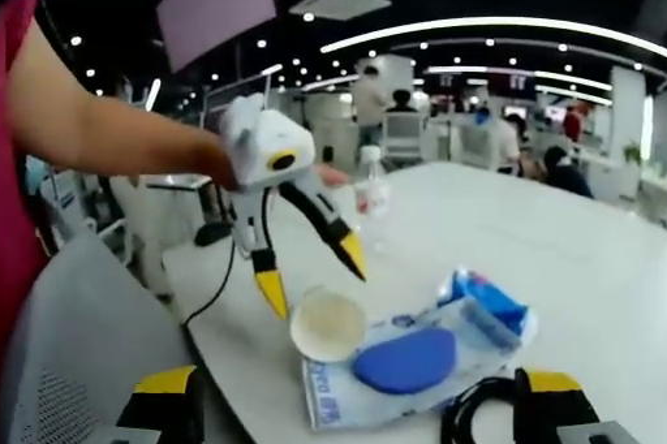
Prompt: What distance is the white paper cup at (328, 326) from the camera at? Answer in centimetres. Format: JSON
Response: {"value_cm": 25.7}

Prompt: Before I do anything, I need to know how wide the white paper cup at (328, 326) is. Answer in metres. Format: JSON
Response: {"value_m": 0.071}

